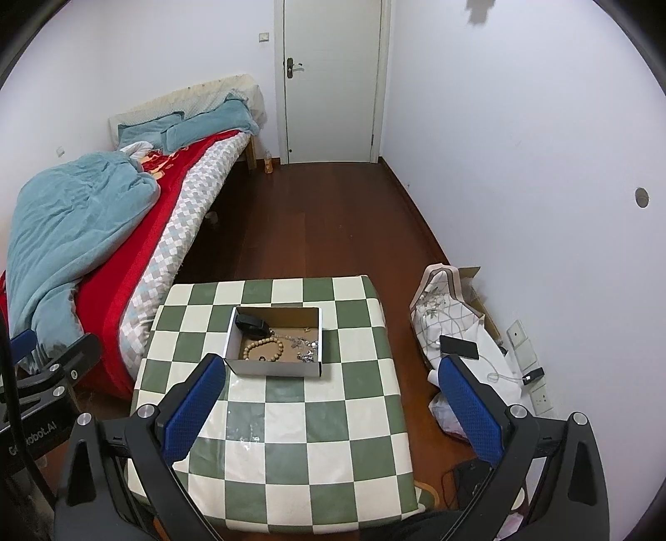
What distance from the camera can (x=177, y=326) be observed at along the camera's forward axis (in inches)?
21.58

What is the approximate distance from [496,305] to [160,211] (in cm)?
138.3

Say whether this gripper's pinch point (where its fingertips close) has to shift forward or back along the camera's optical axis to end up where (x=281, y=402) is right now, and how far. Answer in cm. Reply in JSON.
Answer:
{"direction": "forward", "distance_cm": 31.9}

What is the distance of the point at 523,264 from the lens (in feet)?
2.328

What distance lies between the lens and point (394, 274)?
1322 millimetres

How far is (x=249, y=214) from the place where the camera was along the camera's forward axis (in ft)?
5.497

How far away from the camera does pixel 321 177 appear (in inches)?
81.60

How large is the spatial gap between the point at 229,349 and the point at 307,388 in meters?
0.169

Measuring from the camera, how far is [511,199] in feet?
2.390

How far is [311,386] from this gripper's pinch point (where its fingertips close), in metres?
0.385

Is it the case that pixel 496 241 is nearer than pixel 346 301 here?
No

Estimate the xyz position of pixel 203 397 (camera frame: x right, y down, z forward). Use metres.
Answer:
(-0.051, 0.046, 0.086)

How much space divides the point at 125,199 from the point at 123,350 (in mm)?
591

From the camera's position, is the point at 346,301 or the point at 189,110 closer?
the point at 346,301

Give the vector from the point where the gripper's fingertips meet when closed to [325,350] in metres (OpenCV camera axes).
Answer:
(-0.013, 0.106, 0.401)

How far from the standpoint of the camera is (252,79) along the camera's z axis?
1.577 meters

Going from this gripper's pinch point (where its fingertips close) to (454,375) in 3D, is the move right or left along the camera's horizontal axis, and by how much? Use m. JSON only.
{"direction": "right", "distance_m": 0.051}

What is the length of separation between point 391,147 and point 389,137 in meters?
0.105

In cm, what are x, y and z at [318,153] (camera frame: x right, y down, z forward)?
(-12.2, -123.3, 224.1)

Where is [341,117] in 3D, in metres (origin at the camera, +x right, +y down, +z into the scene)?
(0.095, -1.484, 1.967)

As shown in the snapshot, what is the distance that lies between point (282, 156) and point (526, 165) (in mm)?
2115

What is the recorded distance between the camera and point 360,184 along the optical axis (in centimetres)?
201.5

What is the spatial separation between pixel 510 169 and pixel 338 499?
3.534 ft

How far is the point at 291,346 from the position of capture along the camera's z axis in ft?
1.741

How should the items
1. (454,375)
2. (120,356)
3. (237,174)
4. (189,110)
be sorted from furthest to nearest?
(237,174)
(189,110)
(120,356)
(454,375)

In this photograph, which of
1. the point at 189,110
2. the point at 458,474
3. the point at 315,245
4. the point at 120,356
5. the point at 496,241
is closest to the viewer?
the point at 120,356

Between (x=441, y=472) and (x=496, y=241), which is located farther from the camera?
(x=496, y=241)
